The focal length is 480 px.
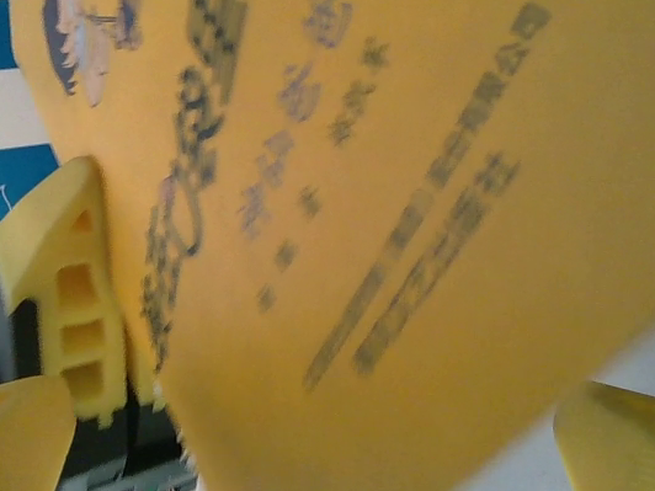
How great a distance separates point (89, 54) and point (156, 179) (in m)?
0.045

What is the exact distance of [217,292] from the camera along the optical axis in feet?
0.261

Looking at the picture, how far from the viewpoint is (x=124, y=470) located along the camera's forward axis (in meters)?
0.132

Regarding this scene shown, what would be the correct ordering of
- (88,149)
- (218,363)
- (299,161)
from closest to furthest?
1. (299,161)
2. (218,363)
3. (88,149)

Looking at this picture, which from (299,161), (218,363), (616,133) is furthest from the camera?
(218,363)

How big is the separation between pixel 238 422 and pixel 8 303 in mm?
65

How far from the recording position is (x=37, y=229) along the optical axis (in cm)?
11.2

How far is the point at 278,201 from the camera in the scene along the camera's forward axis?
64 mm

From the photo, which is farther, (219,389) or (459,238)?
(219,389)

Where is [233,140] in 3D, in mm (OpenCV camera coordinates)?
(-14, -15, 70)

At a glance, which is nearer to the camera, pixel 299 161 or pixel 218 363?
pixel 299 161

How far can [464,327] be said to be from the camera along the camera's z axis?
0.047 metres

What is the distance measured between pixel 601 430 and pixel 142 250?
93 millimetres

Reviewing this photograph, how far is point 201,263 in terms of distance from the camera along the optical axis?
0.271 ft

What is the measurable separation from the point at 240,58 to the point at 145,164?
40mm

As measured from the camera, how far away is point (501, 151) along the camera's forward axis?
42 millimetres

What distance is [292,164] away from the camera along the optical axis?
0.061m

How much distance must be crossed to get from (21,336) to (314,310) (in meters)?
0.084

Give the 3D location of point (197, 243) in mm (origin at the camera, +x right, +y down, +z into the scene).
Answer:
(-22, 0, 82)

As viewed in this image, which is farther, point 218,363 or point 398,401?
point 218,363

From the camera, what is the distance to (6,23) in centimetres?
62.2

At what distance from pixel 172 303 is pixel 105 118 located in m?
0.049

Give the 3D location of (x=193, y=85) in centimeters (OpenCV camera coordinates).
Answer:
(-2.1, -2.6, 7.6)
